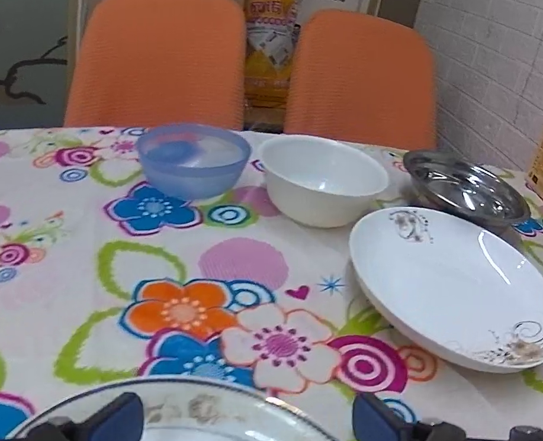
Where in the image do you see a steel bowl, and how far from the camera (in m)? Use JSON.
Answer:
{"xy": [465, 190], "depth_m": 0.447}

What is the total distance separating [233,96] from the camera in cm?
86.3

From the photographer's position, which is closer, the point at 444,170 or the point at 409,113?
the point at 444,170

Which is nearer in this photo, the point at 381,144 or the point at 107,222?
the point at 107,222

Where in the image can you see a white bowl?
(323, 181)

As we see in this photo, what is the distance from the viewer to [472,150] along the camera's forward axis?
105.1 centimetres

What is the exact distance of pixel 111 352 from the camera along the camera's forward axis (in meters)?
0.227

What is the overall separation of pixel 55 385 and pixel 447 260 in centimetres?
31.7

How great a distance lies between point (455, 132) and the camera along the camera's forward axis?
3.702 ft

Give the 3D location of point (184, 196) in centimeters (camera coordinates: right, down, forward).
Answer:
(-7.2, -2.1, 36.5)

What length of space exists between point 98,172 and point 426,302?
12.27 inches

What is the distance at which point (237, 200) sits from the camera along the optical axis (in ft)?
1.269

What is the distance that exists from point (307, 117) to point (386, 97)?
19.7cm

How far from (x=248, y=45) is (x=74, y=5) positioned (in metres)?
0.550

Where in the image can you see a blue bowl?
[193,160]

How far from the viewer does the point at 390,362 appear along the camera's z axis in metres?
0.255

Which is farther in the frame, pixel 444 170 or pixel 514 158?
pixel 514 158

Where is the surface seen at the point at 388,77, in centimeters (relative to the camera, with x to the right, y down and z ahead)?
(26.7, -33.6, 96.0)

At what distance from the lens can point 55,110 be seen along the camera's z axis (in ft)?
4.438

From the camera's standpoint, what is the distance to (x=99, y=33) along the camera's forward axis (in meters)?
0.809
